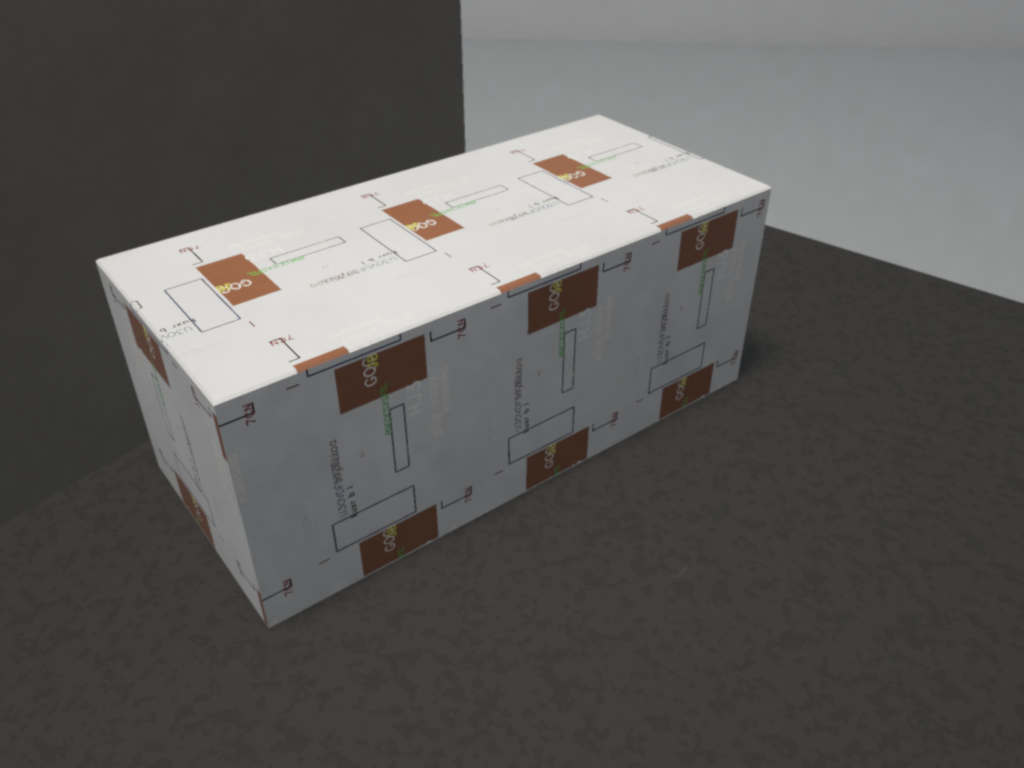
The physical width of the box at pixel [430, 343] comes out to 13.8 cm.
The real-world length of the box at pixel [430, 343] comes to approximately 25.1 cm.
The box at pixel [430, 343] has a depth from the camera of 28.4 cm.
